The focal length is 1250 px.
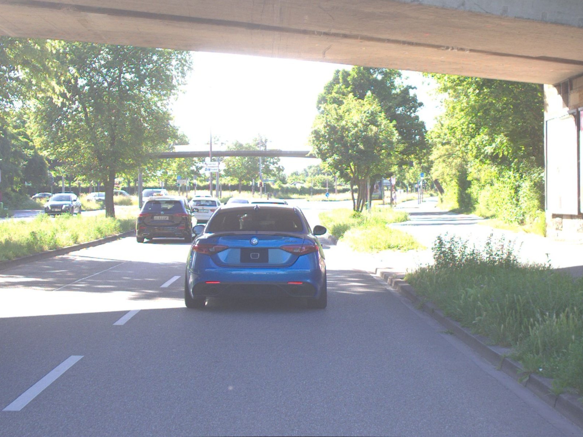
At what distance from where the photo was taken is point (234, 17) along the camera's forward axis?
21645 mm

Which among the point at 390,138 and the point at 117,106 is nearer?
the point at 117,106

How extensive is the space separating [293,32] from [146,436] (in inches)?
660

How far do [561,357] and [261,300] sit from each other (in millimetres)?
5853

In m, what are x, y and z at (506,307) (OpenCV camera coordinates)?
(2.09, 0.86, 12.16)

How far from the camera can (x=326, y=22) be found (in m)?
22.4

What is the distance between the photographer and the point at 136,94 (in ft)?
171

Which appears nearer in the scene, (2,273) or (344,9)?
(344,9)

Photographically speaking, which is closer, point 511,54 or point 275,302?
point 275,302

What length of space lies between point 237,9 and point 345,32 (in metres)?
3.58

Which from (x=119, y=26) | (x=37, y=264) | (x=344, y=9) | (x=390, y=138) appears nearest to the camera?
(x=344, y=9)

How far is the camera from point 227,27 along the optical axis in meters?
23.0

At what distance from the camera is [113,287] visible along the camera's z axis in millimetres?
20117

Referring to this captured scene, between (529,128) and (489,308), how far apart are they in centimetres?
3265

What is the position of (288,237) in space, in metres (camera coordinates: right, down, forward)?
(-0.04, 0.24, 15.51)

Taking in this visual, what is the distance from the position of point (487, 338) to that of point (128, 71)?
1635 inches

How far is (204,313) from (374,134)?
46088mm

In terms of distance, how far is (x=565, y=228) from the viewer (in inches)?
1414

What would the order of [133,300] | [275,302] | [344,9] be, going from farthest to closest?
[344,9] > [133,300] > [275,302]

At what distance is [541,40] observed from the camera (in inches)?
998

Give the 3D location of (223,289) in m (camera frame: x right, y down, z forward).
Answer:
(-0.83, 0.87, 15.36)

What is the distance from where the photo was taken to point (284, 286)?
15318 millimetres

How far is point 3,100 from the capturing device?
33346 millimetres
